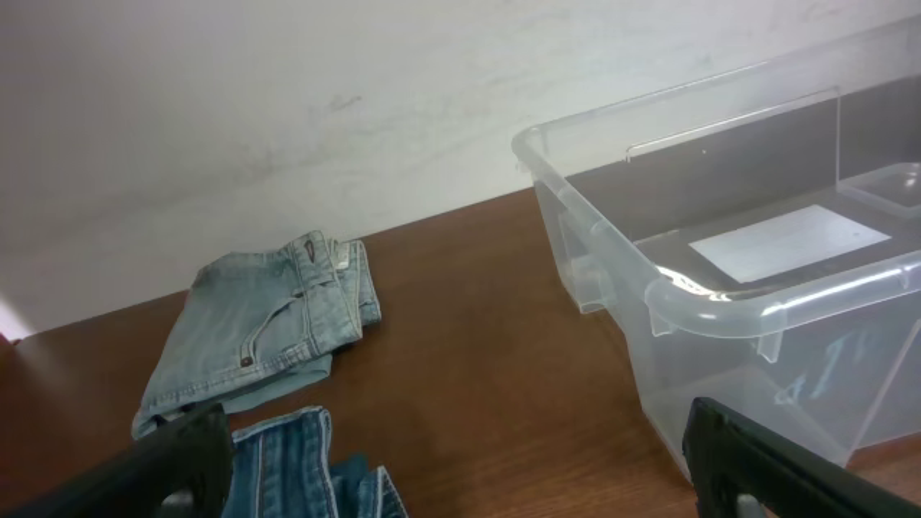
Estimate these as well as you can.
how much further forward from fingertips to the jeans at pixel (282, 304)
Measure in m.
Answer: 0.332m in the pointing direction.
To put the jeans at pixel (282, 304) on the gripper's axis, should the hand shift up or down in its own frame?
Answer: Move down.
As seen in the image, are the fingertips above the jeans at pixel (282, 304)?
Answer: No.
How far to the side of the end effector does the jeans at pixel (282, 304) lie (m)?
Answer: 0.181m to the left, more or less.
